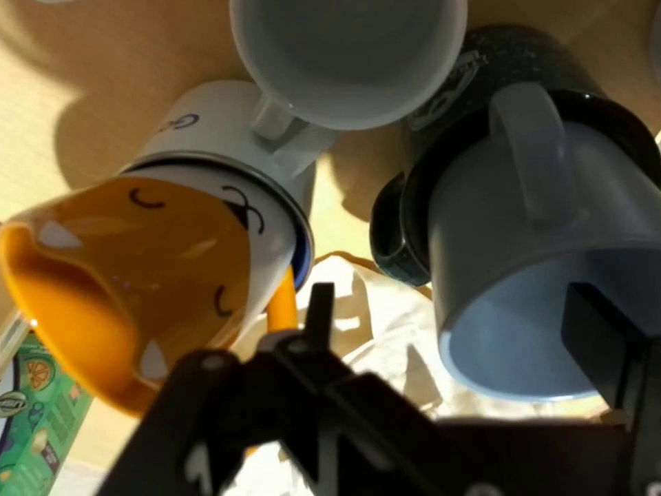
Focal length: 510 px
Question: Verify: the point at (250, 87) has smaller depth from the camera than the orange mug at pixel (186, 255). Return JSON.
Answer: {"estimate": false}

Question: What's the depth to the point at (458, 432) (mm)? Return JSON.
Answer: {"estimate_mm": 93}

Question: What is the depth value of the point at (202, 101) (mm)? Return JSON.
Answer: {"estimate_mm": 244}

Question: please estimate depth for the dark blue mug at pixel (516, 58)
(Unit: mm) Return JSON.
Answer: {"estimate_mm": 201}

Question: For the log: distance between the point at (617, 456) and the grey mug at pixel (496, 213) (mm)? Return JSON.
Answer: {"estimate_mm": 85}

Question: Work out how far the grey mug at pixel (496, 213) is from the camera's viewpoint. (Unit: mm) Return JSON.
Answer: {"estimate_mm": 156}

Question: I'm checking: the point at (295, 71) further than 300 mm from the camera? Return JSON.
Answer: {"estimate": false}

